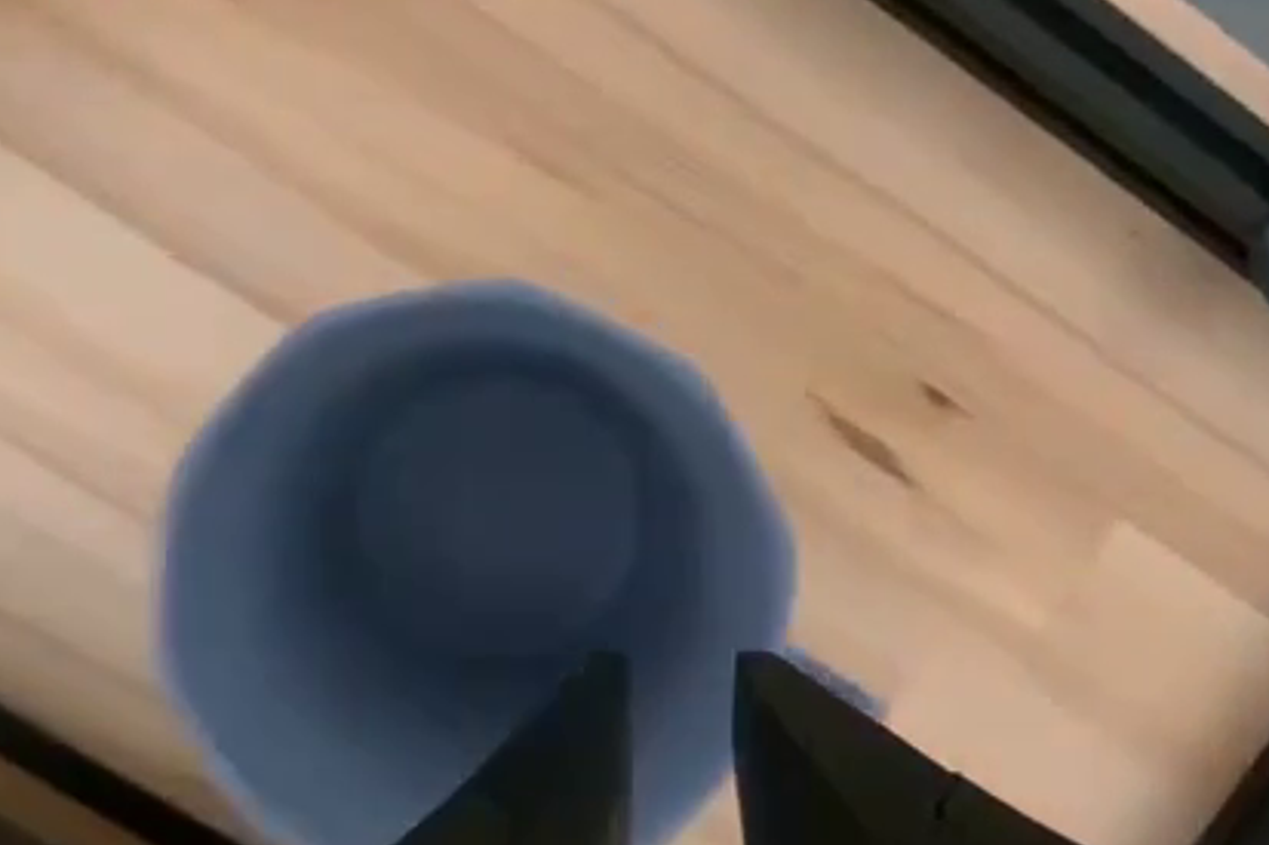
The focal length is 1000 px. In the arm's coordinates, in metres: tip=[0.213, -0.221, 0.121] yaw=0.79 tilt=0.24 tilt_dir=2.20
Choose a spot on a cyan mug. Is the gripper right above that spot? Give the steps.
Cyan mug: pixel (474, 508)
Going straight down, the gripper lands at: (632, 537)
Offset right in the image ≈ -0.036 m
Offset up in the image ≈ 0.007 m
Image right, in the arm's axes = (cos(yaw), sin(yaw)) = (cos(0.79), sin(0.79)) = (0.704, 0.710)
Image up, in the arm's axes = (-sin(yaw), cos(yaw)) = (-0.710, 0.704)
Move = offset right × image right + offset up × image up = -0.036 × (0.704, 0.710) + 0.007 × (-0.710, 0.704) = (-0.030, -0.021) m
New position = tip + move = (0.213, -0.221) + (-0.030, -0.021) = (0.183, -0.242) m
Length of the move = √((-0.030)² + (-0.021)²) = 0.037 m
Lined up (within 0.02 m)? 0.037 ≥ 0.02, so no
